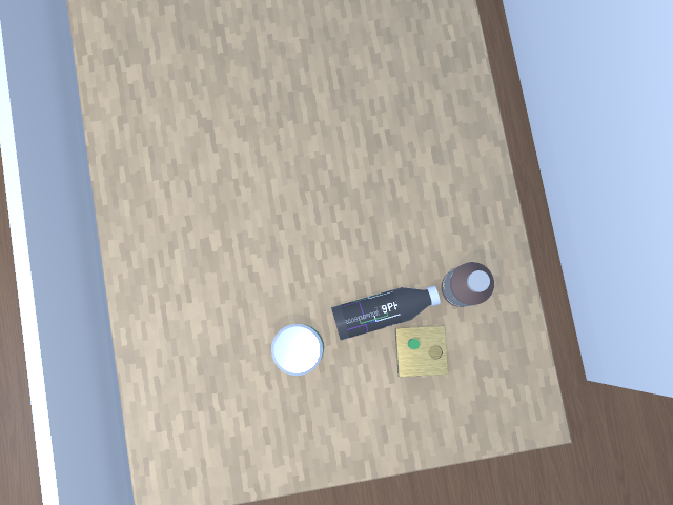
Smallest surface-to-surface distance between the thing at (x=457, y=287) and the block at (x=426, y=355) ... 0.037 m
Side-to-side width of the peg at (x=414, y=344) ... 0.016 m
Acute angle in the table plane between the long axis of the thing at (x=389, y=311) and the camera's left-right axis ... 16 degrees
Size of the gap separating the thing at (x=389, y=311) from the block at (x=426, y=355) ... 0.007 m
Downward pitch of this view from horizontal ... 83 degrees
